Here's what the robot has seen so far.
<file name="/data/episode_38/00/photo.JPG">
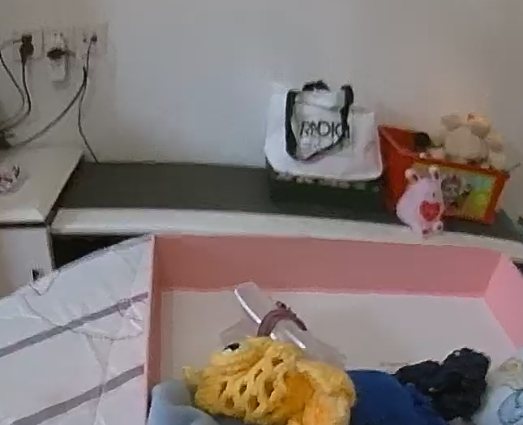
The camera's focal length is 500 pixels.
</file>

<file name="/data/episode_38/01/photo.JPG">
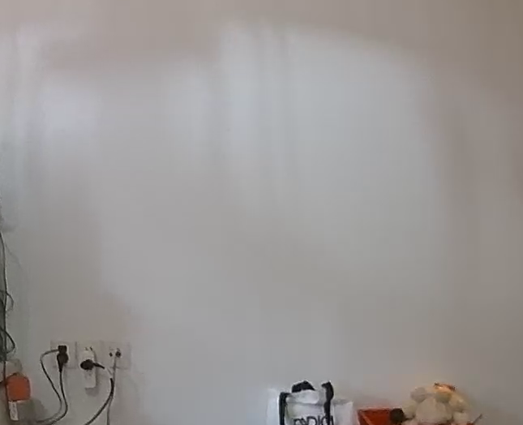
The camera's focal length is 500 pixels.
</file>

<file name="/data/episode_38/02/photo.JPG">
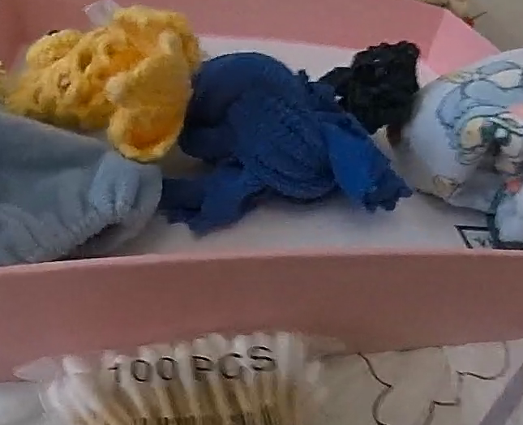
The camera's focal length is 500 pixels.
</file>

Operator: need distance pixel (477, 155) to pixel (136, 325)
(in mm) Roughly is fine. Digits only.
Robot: 121
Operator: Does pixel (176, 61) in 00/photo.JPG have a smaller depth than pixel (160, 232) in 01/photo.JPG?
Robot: Yes
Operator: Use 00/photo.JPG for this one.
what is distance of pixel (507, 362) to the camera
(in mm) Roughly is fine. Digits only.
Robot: 263
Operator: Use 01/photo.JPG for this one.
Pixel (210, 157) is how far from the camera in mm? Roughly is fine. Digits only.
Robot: 1494
